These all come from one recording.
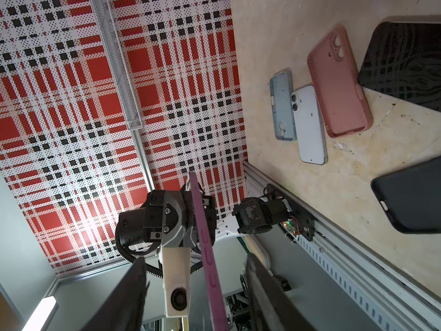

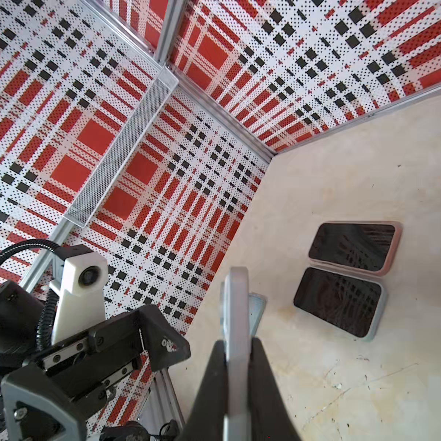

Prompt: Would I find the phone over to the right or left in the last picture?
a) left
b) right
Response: b

